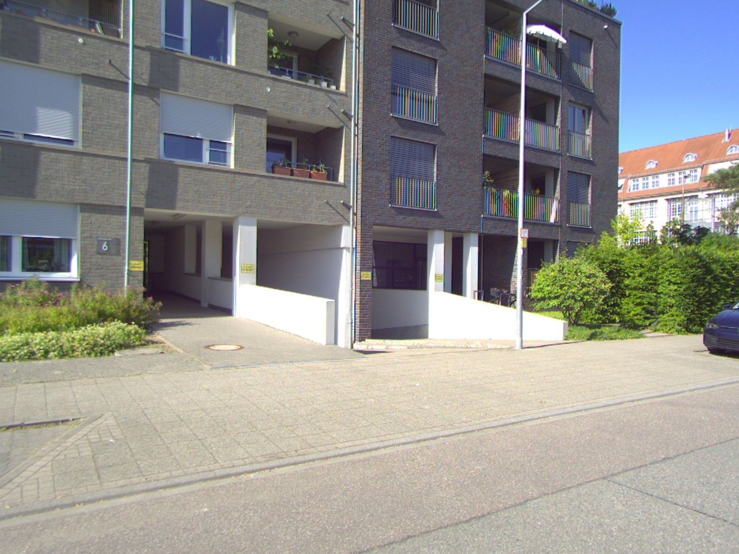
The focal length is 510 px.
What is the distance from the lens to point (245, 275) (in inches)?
583

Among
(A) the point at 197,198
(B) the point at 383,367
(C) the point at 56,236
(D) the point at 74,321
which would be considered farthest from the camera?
(A) the point at 197,198

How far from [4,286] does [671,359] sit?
13.8 meters

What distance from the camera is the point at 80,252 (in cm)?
1233

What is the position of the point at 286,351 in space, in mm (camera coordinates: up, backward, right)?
(-1321, -9264, -1529)

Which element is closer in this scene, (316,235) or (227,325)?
(227,325)

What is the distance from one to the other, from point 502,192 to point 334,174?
7432mm

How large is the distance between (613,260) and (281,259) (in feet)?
40.6

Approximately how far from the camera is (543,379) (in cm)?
795

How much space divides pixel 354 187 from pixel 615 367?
33.0 ft

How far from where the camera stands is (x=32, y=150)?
11701 millimetres

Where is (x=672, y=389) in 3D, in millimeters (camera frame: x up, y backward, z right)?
(-1616, -7897, 4509)

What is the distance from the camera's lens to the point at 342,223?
16.6 meters

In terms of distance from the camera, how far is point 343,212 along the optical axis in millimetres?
16601

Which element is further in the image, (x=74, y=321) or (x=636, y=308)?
(x=636, y=308)

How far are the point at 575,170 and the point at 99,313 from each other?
20122 mm

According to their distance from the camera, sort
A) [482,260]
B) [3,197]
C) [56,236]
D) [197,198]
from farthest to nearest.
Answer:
1. [482,260]
2. [197,198]
3. [56,236]
4. [3,197]

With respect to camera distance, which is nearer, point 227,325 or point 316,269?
point 227,325

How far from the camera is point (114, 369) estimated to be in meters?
7.17

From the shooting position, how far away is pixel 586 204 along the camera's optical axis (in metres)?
23.5

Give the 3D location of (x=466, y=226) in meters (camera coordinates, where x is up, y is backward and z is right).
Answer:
(1.81, -19.27, 3.61)

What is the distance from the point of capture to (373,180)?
16.9 meters

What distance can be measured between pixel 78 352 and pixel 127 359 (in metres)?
1.29
